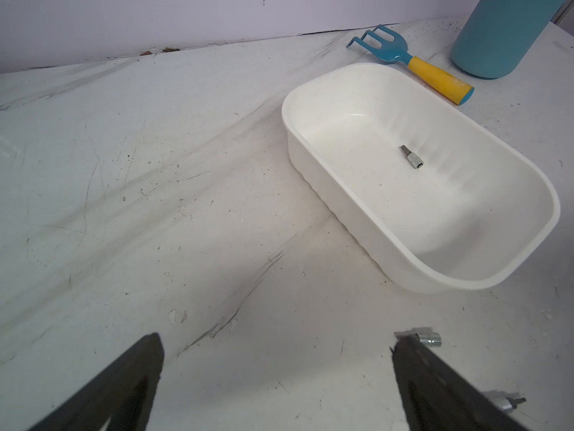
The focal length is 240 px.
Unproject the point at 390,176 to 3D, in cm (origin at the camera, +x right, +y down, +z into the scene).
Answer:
(12.4, -4.4, 29.3)

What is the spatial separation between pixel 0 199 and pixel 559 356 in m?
0.572

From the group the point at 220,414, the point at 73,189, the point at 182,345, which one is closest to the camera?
the point at 220,414

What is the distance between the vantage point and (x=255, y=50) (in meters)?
0.420

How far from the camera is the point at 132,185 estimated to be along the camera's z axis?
11.02 inches

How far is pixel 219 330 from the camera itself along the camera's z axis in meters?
0.210

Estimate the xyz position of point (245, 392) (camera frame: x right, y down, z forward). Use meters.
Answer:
(-0.033, 0.130, 0.190)

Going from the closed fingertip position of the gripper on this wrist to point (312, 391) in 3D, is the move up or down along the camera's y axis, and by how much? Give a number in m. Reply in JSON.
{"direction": "down", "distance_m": 0.080}

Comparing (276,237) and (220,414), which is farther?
(276,237)

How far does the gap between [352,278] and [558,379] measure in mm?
174

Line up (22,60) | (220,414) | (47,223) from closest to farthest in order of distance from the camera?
(220,414) → (47,223) → (22,60)

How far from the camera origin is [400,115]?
0.306 meters

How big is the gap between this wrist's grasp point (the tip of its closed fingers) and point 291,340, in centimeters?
12.4

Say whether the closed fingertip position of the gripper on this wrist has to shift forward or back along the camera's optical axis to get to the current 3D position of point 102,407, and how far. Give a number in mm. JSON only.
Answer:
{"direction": "back", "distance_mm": 31}

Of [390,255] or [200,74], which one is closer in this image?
[390,255]

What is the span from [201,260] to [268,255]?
0.067 meters

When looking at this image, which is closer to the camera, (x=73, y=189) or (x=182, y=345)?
(x=182, y=345)

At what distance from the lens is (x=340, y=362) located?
0.664ft

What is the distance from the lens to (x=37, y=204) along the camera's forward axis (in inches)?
10.38

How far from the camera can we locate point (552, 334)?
0.219m

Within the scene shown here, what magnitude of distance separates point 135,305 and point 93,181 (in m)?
0.159

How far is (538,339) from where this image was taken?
8.52 inches

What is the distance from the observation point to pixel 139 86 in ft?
1.204

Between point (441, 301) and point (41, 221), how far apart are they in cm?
41.5

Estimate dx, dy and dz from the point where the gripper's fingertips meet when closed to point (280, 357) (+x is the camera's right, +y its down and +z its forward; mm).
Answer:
(-3, 61, 106)

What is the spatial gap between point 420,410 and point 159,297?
0.214 metres

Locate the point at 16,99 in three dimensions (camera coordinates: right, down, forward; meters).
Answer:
(-0.401, -0.161, 0.346)
